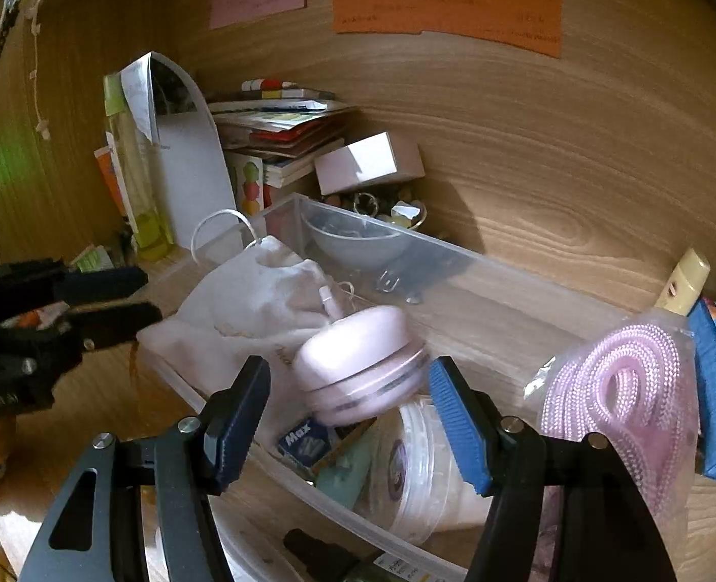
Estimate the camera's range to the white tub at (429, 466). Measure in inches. 3.8
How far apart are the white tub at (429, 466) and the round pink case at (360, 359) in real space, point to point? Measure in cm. 5.0
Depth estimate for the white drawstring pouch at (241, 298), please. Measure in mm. 148
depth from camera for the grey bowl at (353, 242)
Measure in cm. 23.2
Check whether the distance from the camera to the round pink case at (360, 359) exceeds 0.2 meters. nope
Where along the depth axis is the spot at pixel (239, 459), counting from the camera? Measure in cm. 7.5
